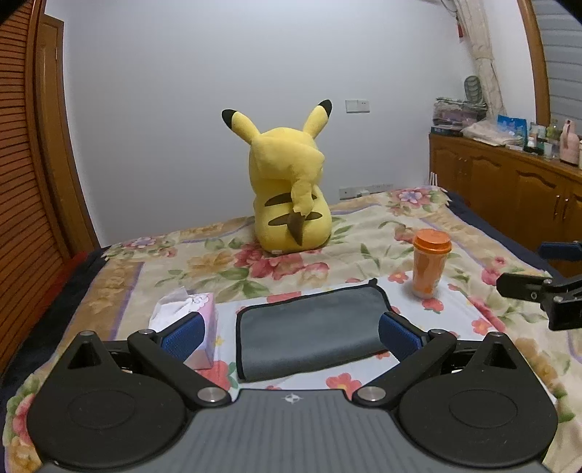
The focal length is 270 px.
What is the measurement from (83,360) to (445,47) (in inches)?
96.68

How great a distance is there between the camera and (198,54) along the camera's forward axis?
1.263 m

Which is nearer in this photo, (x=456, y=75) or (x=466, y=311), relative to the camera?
(x=466, y=311)

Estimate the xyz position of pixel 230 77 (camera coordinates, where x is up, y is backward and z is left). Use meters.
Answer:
(1.076, -1.382, 0.394)

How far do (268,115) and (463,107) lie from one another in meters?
1.315

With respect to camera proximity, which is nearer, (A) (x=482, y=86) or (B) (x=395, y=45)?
(A) (x=482, y=86)

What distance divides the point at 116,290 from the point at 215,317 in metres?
0.375

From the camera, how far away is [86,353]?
72 mm

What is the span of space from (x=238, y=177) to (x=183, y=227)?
521mm

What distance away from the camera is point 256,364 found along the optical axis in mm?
398

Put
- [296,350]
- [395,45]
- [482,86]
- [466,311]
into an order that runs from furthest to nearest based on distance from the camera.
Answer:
[395,45] > [482,86] > [466,311] > [296,350]

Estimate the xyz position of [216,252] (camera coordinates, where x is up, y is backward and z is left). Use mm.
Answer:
(-1, -863, 254)

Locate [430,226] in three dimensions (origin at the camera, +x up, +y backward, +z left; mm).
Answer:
(94, -881, -487)

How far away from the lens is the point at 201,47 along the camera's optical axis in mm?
1246

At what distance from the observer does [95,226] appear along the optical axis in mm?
1611

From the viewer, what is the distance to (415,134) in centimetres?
173.1

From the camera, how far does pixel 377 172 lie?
1.831m

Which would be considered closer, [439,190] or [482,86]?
[439,190]

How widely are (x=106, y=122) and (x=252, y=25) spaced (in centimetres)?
113.2

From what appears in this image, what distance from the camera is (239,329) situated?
1.619 ft

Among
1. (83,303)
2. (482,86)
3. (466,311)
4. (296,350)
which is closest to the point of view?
(296,350)

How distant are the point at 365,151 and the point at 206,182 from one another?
1.098 meters

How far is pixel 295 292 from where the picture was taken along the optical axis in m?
0.606
